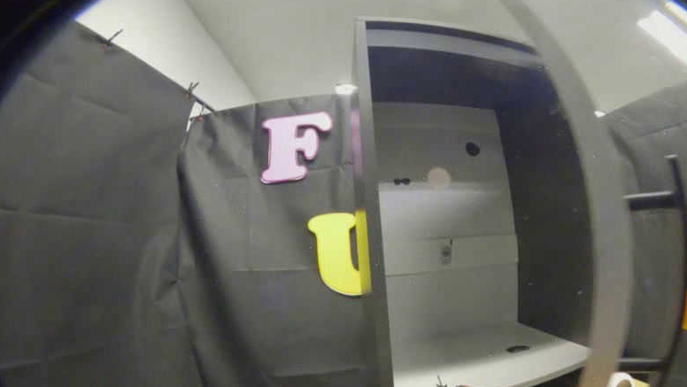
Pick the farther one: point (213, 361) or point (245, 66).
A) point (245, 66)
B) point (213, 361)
A)

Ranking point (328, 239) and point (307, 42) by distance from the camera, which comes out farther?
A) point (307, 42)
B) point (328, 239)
A)

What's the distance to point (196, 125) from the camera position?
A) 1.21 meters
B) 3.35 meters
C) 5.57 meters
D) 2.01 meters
A)

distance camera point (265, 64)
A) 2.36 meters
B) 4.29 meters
A)

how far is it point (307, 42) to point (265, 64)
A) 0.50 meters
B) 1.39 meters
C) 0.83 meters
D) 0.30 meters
A)

